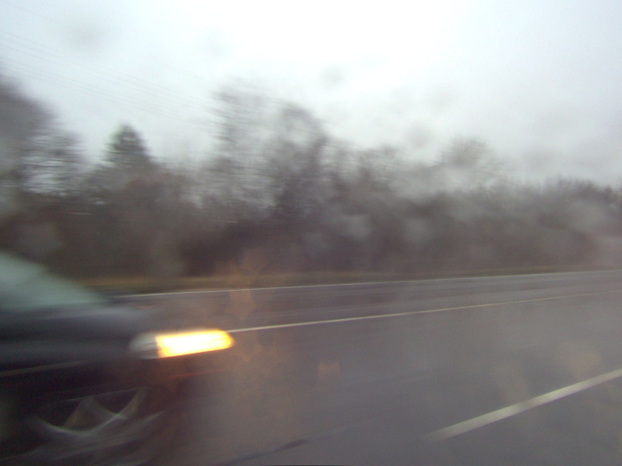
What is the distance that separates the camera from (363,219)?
20738 mm

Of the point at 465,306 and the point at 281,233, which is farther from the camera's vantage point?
the point at 281,233

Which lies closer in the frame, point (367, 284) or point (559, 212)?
point (367, 284)

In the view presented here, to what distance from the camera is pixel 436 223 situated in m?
28.1

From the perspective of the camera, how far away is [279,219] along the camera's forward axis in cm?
2075

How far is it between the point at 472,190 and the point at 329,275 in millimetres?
24623

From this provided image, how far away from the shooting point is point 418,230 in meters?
32.8

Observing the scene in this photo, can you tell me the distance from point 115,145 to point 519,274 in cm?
3254

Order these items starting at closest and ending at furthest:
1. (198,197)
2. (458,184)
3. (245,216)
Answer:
(245,216)
(198,197)
(458,184)

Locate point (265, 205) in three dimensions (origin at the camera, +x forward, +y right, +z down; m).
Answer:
(22.10, -2.61, -1.55)

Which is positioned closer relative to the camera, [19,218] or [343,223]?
[19,218]

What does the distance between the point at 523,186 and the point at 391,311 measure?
33234 millimetres

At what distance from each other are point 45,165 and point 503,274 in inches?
790

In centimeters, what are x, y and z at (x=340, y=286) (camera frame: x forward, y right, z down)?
(1134, 88, 152)

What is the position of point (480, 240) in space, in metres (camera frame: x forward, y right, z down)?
(26.03, 11.52, 0.49)

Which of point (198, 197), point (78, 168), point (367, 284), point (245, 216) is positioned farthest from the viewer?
point (198, 197)

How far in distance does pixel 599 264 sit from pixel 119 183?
25937 mm

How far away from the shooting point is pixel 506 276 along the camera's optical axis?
607 inches

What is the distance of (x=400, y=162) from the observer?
2501cm

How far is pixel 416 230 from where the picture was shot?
34.7m

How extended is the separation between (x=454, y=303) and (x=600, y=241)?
108 ft

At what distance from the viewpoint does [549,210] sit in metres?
36.4

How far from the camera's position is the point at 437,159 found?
3464 cm
